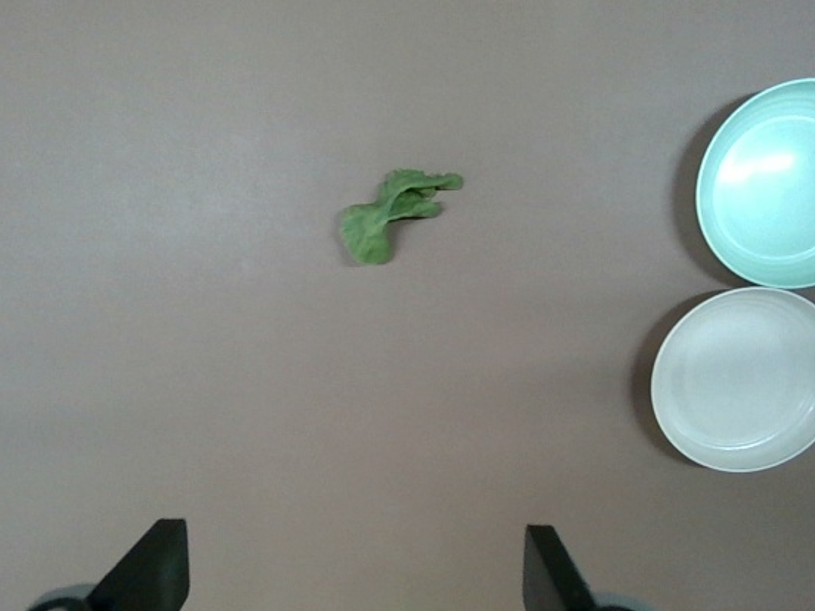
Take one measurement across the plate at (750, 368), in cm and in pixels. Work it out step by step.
Real span ≈ 19.6 cm
Edge pixels: (749, 288), (749, 470)
Span in the image = 470 − 288 = 182 px
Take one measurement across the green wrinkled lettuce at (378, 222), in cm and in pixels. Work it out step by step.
Real span ≈ 11.0 cm
Edge pixels: (349, 251), (430, 175)
Span in the image = √((430 − 349)² + (251 − 175)²) = 111 px
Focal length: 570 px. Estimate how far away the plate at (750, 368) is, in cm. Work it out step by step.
Depth = focal length × real span ÷ span in the image = 570 × 19.6 ÷ 182 = 61.4 cm
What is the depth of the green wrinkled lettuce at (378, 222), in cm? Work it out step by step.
Depth = focal length × real span ÷ span in the image = 570 × 11.0 ÷ 111 = 56.5 cm
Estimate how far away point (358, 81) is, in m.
0.572
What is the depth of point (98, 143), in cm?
59.0
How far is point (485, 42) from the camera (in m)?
0.562
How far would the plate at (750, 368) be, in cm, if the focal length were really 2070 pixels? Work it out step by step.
Depth = focal length × real span ÷ span in the image = 2070 × 19.6 ÷ 182 = 222.9 cm
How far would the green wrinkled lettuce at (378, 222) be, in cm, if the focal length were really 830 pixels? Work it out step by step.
Depth = focal length × real span ÷ span in the image = 830 × 11.0 ÷ 111 = 82.3 cm
